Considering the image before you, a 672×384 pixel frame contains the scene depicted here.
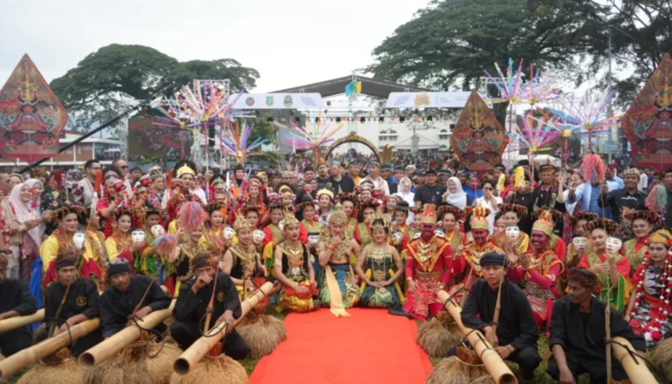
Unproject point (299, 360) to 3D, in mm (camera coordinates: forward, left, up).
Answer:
(5082, 327, -1490)

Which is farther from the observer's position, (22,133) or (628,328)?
(22,133)

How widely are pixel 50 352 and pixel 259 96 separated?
57.6 feet

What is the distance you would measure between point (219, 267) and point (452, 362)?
2050 mm

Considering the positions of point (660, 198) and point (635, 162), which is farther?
point (635, 162)

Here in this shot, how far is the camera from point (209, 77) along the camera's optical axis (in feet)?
122

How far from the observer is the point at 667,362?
174 inches

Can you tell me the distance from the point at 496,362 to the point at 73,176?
18357mm

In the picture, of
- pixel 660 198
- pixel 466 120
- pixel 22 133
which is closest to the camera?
pixel 660 198

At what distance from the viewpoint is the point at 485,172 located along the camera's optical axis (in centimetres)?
976

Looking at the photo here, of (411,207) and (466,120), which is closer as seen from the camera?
(411,207)

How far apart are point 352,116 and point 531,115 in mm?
10970

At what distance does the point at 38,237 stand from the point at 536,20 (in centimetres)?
2385

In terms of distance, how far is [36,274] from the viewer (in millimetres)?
5848

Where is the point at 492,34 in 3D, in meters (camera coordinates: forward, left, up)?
(26.14, -7.15, 7.18)

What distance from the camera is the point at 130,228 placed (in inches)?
253

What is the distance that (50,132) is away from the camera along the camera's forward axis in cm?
839

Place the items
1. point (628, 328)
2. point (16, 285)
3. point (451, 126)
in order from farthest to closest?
point (451, 126), point (16, 285), point (628, 328)

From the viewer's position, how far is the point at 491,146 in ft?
32.3

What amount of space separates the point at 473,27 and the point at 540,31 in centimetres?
336

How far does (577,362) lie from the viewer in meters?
4.13

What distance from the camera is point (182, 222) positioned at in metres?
6.11

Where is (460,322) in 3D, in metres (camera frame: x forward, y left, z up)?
(4.52, -0.98, -1.03)
